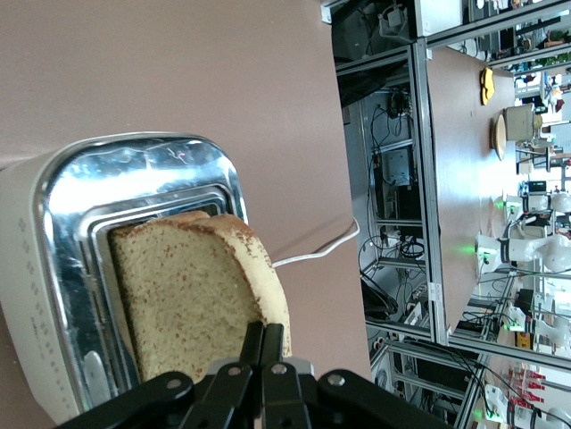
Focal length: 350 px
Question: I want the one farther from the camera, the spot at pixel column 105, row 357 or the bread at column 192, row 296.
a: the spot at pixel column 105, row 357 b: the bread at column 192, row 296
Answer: a

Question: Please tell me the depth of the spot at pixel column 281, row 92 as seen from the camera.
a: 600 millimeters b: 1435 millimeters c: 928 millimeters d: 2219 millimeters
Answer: a

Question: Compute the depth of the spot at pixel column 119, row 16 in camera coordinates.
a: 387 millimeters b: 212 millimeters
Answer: a

